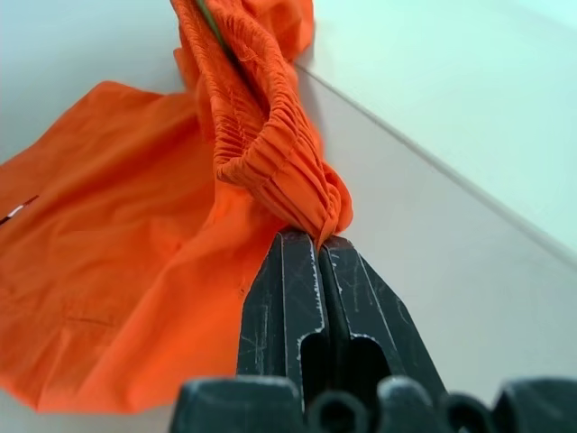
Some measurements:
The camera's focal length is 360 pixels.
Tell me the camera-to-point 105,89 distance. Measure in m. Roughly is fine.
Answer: 0.31 m
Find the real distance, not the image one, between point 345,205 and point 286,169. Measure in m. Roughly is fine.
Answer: 0.02 m
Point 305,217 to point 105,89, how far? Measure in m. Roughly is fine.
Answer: 0.30 m
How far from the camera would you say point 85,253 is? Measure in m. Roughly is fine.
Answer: 0.22 m
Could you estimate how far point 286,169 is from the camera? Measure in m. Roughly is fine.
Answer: 0.08 m
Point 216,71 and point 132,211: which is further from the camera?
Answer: point 132,211
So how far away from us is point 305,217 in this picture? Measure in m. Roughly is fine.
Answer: 0.08 m
